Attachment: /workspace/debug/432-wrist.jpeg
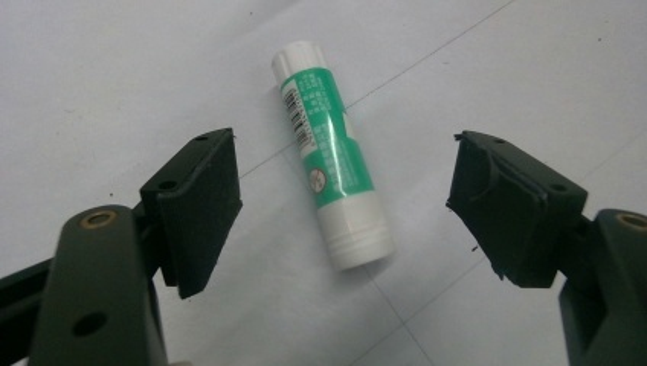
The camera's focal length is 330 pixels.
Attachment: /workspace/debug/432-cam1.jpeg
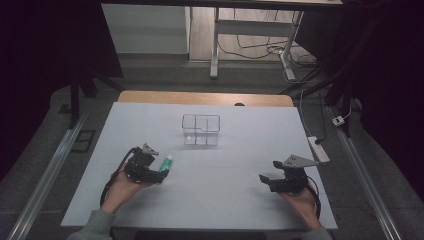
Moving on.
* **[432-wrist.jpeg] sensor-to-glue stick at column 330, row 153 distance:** 12.9 cm.
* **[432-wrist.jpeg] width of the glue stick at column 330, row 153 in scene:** 2.3 cm.
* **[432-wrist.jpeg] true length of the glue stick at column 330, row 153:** 9.6 cm.
